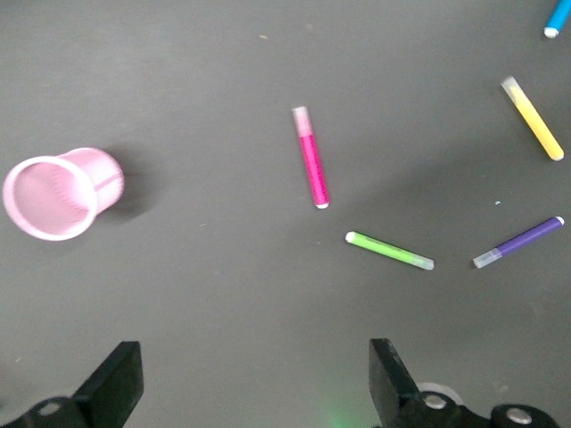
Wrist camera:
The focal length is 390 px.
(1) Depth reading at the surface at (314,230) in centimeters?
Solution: 53.1 cm.
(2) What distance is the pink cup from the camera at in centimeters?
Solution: 48.0 cm.
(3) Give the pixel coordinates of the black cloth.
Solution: Not visible.
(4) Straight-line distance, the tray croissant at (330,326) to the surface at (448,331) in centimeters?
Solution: Not found.
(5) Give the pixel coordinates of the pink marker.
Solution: (309,156)
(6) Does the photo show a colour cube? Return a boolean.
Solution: False
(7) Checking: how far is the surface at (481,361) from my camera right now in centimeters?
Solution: 61.2 cm.
